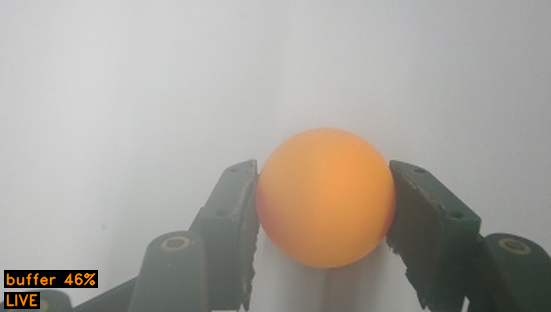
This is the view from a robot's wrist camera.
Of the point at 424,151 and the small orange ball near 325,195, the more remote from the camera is the point at 424,151.
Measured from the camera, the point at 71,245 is 131 mm away.
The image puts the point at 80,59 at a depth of 143 mm.
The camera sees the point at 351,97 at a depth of 123 mm.
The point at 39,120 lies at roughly 141 mm from the camera.
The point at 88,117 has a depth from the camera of 138 mm.
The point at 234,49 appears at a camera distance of 133 mm.
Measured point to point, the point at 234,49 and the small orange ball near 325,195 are 84 mm apart.
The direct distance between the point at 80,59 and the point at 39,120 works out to 30 mm.
